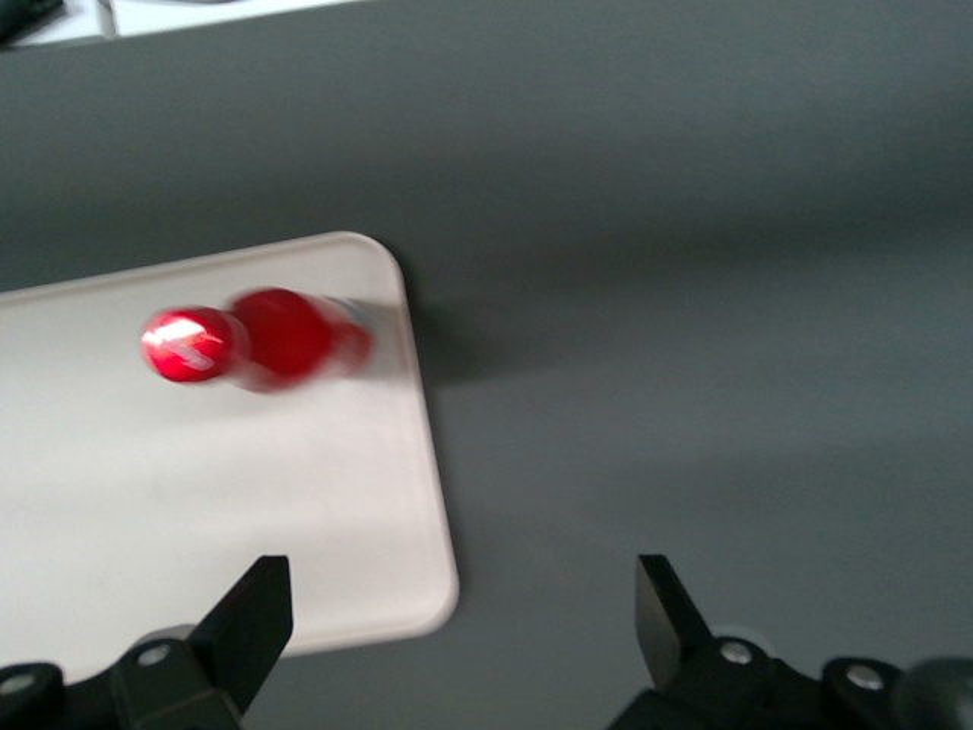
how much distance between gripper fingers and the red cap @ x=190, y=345 The separation between the fingertips and the red cap @ x=190, y=345 measures 12.3 centimeters.
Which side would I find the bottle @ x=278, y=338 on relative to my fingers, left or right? The side of the gripper that the bottle @ x=278, y=338 is on is the left.
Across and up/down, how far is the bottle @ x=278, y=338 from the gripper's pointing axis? To center the bottle @ x=278, y=338 on the tool axis, the gripper moves 8.3 centimeters left and 5.2 centimeters up.
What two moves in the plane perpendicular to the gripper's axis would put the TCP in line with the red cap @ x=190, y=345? The sideways and vertical offset from the gripper's axis to the red cap @ x=190, y=345 is 9.6 centimeters left and 5.4 centimeters up.
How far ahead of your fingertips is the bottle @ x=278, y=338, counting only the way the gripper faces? The axial distance from the jaws to the bottle @ x=278, y=338 is 10.4 centimeters.
